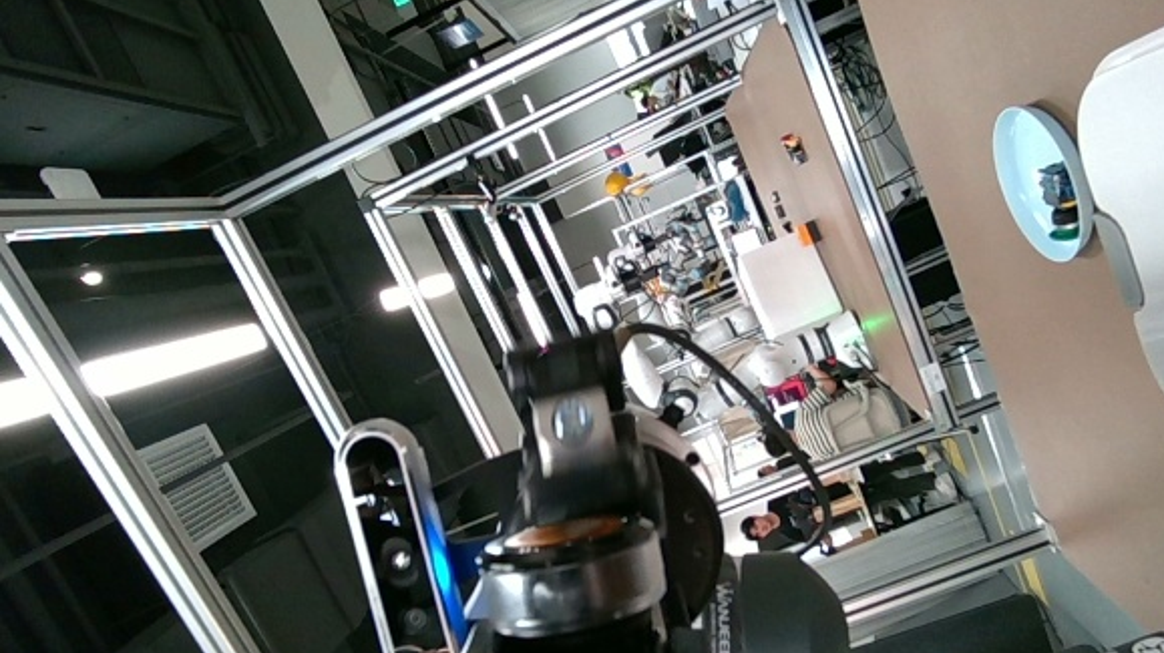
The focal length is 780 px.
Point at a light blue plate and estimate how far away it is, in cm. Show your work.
Position in the image: (1030, 143)
Endpoints: (1015, 107), (1073, 258)
Size in the image = √((1073 − 1015)² + (258 − 107)²) = 162 px
Actual size ≈ 17.3 cm
Distance = focal length × actual size ÷ size in the image = 780 × 17.3 ÷ 162 = 83.3 cm
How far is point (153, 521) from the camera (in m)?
0.949
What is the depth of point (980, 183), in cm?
106.0
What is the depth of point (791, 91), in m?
2.100
